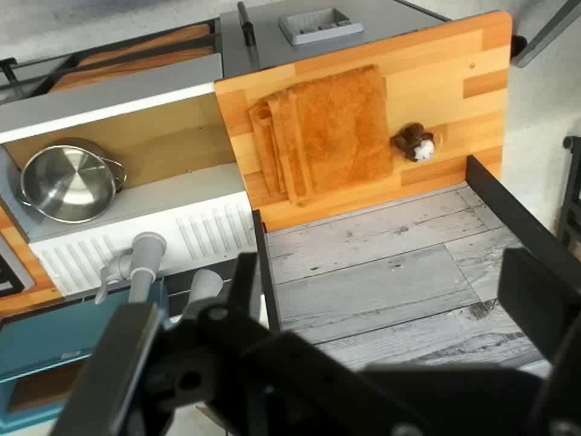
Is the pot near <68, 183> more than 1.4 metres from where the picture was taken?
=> no
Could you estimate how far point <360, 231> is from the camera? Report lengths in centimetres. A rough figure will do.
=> approximately 64 centimetres
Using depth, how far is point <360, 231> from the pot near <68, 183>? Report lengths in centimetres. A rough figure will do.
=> approximately 44 centimetres
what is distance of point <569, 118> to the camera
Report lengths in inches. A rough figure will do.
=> approximately 48 inches
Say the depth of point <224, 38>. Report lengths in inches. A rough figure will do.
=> approximately 30 inches
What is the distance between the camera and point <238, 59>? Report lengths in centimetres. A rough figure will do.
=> approximately 64 centimetres
